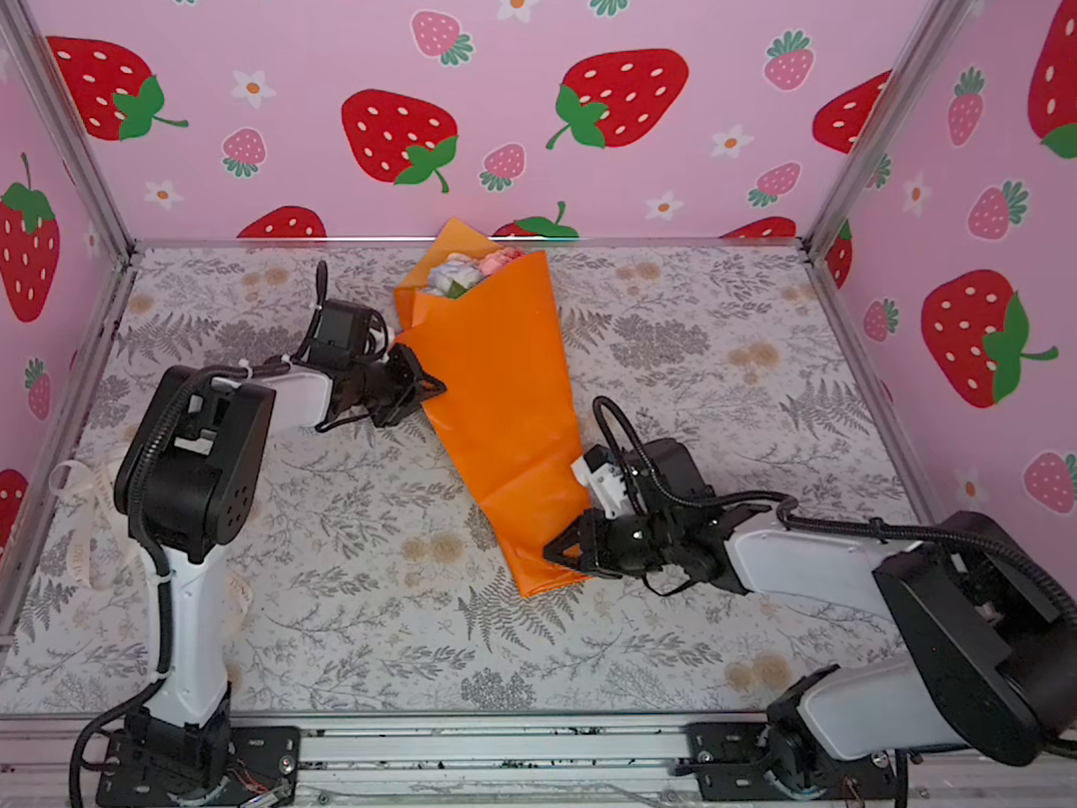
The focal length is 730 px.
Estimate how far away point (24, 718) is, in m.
0.799
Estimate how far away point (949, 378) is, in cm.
96.0
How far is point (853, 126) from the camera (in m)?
1.102
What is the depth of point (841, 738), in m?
0.616
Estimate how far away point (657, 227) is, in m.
1.258
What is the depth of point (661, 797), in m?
0.743
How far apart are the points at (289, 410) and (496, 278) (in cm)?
48.8
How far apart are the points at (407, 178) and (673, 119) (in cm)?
41.8
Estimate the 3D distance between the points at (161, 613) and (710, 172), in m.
1.006
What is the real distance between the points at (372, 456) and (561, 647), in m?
0.332
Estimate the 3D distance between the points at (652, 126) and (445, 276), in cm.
38.8
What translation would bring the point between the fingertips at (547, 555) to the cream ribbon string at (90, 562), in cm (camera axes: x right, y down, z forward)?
-54.3, 0.1, -2.1
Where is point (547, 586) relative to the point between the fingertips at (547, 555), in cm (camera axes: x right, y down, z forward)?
-0.2, 3.2, -1.4
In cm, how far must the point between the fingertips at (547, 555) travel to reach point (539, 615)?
6.9
